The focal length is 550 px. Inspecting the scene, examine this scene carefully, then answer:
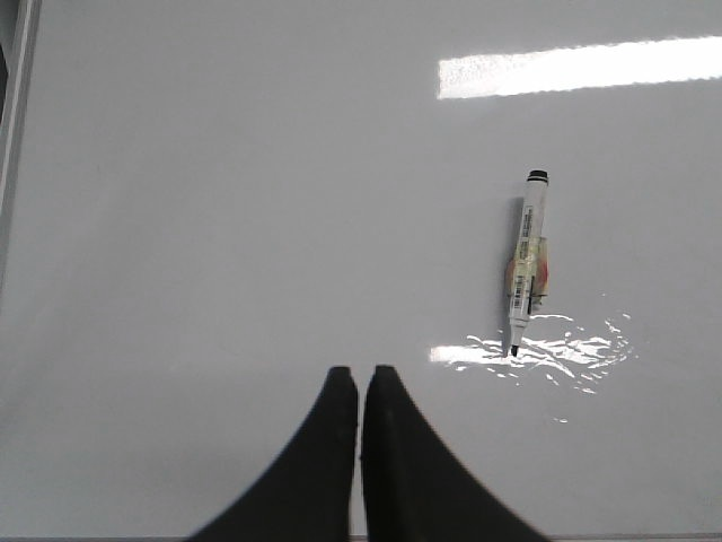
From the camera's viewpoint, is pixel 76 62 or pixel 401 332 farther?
pixel 76 62

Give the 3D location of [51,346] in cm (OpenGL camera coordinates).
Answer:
(-23.8, -7.5, -43.2)

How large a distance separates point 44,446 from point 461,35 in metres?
0.458

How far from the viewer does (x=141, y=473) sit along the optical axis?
407 mm

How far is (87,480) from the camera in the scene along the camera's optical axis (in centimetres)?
40.8

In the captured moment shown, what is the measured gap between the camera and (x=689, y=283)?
417 mm

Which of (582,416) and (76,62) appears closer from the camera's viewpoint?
(582,416)

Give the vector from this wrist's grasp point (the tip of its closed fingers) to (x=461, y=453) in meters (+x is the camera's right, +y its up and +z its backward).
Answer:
(0.072, -0.113, -0.283)

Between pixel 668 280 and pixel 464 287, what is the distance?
0.494 feet

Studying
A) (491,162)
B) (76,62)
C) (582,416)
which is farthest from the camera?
(76,62)

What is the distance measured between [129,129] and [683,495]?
19.80 inches

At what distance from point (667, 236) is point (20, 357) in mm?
502

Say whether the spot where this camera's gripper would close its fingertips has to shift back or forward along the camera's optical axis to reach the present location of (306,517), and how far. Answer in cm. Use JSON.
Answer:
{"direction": "back", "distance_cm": 5.1}

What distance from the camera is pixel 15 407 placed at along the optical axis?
0.423 m

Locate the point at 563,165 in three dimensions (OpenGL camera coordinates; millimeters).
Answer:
(160, 66, -442)

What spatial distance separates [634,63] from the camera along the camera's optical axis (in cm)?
45.7

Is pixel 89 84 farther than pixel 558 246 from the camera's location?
Yes

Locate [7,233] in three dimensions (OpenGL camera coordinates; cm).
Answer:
(-28.5, 1.2, -45.1)

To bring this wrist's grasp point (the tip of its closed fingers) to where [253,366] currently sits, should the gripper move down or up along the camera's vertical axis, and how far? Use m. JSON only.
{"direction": "down", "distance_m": 0.056}

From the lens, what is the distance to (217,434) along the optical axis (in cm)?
41.1

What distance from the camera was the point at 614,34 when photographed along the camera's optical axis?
1.519ft

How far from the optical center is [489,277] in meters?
0.426

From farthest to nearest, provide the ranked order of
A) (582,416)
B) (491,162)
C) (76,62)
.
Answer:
(76,62) > (491,162) > (582,416)

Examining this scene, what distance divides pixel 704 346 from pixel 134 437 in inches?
16.60

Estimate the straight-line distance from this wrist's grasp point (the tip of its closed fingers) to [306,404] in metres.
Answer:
0.310

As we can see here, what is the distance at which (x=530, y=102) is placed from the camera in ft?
1.492

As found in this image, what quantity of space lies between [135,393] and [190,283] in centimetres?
9.0
